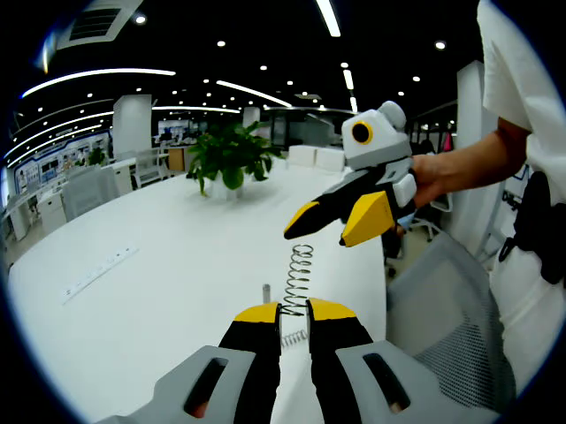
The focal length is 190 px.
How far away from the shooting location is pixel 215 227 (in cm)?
51.6

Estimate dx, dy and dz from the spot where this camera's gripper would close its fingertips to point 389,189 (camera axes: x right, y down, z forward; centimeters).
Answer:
(8.1, -8.0, 2.7)

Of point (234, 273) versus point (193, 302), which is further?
point (234, 273)

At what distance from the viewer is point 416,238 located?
201.3 cm

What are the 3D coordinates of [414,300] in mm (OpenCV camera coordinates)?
(217, 150, 250)

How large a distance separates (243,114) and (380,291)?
654.7cm

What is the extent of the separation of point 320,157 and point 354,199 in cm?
139.1

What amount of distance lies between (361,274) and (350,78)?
519.1cm

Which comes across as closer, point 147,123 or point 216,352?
point 216,352

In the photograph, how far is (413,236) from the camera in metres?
2.083

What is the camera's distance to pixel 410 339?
0.204m

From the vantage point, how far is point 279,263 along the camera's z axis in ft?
1.302

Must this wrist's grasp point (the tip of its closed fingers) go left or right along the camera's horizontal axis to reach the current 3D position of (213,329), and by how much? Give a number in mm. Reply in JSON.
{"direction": "left", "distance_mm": 121}

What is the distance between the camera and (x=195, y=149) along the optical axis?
0.668 meters

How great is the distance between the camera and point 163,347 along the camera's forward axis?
176 millimetres

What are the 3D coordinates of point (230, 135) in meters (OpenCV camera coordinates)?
(-0.211, -0.281, 0.597)

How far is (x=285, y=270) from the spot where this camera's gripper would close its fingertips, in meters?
0.267

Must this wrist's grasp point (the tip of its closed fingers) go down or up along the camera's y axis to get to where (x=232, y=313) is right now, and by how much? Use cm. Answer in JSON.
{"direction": "down", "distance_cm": 10.3}

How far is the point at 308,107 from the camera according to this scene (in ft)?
17.857

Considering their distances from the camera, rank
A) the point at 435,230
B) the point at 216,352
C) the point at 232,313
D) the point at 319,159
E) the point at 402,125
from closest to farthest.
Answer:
the point at 216,352
the point at 402,125
the point at 232,313
the point at 319,159
the point at 435,230

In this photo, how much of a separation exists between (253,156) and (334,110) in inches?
236.87

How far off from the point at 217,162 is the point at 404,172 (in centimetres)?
59.9

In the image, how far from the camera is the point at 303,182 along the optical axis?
3.362 feet

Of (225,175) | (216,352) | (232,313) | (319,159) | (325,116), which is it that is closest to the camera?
(216,352)

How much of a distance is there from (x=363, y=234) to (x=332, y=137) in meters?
5.774

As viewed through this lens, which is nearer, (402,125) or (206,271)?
(402,125)

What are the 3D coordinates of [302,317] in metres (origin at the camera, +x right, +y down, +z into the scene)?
(0.021, 0.166, 0.271)
